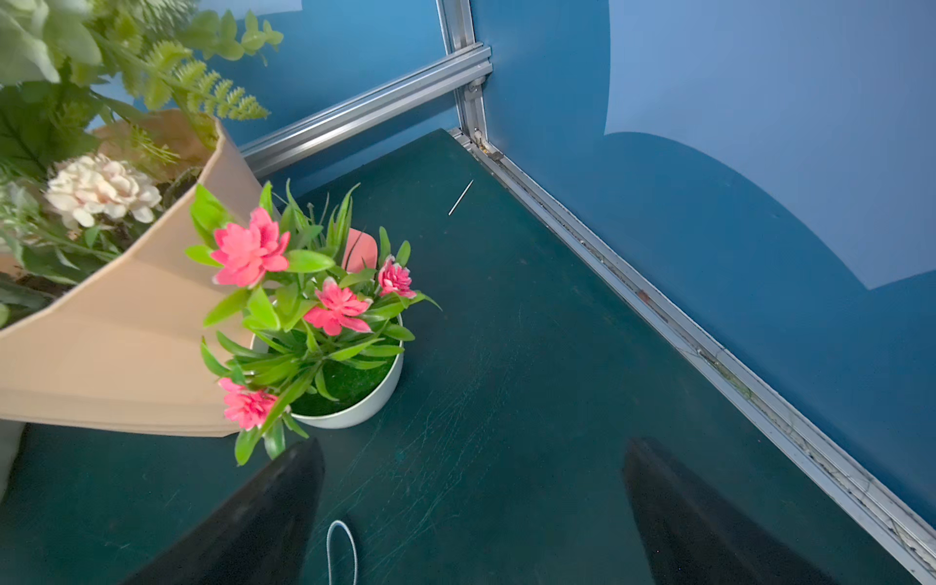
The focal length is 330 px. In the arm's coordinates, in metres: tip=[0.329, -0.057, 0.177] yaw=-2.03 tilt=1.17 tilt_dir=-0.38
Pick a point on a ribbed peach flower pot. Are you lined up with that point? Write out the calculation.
Ribbed peach flower pot: at (102, 364)
Spot straight below the gripper: (511, 527)
Gap right in the picture ≈ -0.198 m
Gap up in the picture ≈ 0.053 m
Picture right, in the arm's axes = (cos(yaw), sin(yaw)) = (cos(-2.03), sin(-2.03)) = (-0.443, -0.896)
Picture up, in the arm's axes = (-sin(yaw), cos(yaw)) = (0.896, -0.443)
Move = gap right × picture right + gap up × picture up = -0.198 × (-0.443, -0.896) + 0.053 × (0.896, -0.443) = (0.135, 0.154) m
New position = tip + move = (0.329, -0.057) + (0.135, 0.154) = (0.464, 0.097) m
Distance to move = √(0.135² + 0.154²) = 0.205 m
Lined up (within 0.02 m)? 0.205 ≥ 0.02, so no
